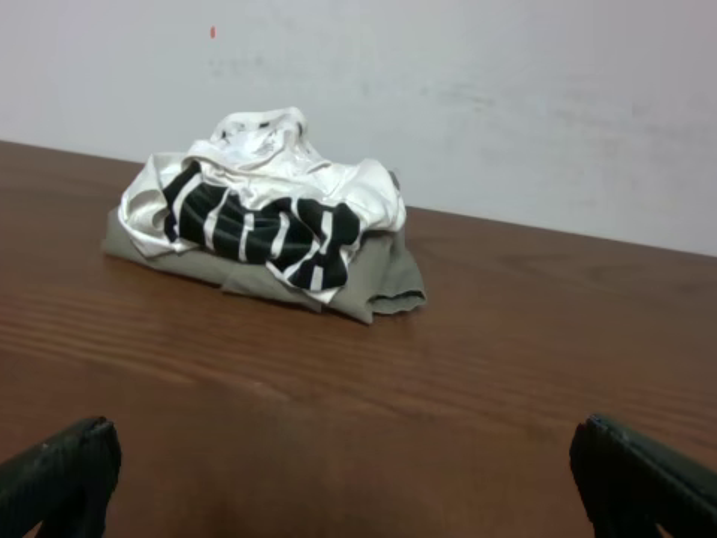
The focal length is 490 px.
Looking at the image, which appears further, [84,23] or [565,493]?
[84,23]

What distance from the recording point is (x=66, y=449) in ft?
0.254

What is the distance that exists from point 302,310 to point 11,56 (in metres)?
0.481

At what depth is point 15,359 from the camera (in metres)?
0.307

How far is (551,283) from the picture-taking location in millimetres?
508

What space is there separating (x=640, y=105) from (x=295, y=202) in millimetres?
425

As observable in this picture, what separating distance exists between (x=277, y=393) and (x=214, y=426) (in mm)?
46

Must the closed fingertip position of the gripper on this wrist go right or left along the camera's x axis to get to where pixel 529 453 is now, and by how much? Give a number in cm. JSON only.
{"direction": "right", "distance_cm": 11.2}

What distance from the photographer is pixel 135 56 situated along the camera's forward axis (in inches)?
21.52

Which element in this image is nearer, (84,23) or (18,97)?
(84,23)

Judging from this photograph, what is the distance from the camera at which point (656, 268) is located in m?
0.581

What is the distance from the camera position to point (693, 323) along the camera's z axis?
0.483 m

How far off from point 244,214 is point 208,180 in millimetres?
42

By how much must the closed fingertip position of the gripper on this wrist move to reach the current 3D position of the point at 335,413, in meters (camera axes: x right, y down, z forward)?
(-0.012, 0.059, 0.217)

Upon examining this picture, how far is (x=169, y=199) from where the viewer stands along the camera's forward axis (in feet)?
1.226

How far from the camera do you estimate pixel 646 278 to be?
21.79 inches

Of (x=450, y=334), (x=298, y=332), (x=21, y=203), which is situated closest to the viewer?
(x=298, y=332)

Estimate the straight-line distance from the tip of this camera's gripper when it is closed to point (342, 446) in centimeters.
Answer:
21.0

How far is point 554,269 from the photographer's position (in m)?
0.536

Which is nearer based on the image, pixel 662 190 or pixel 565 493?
pixel 565 493

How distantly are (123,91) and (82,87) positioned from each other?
0.161 ft

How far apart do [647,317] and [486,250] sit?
17.1cm

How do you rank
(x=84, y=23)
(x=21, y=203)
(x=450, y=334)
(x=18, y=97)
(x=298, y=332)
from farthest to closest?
(x=18, y=97) → (x=84, y=23) → (x=21, y=203) → (x=450, y=334) → (x=298, y=332)

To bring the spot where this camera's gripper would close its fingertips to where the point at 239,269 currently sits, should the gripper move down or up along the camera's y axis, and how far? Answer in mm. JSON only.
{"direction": "up", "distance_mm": 33}

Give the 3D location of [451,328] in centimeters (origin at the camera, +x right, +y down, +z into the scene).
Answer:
(7.9, 5.0, 41.2)

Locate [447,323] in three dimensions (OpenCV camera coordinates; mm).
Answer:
(76, 47, 418)

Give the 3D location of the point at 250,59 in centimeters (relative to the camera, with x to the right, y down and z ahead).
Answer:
(-12.2, -23.6, 54.1)
